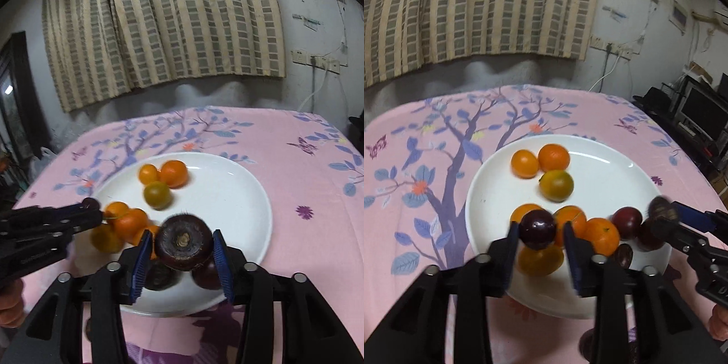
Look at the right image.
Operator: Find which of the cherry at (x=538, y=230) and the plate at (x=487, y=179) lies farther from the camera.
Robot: It would be the plate.
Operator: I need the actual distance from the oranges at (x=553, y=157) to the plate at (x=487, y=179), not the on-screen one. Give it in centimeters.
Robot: Somewhere around 9.0cm.
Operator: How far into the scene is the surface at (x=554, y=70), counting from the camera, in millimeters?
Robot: 822mm.
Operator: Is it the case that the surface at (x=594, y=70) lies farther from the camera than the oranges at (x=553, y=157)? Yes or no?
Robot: Yes.
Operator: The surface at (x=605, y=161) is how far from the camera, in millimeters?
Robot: I'd estimate 268mm.
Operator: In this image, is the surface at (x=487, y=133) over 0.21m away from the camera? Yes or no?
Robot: Yes.
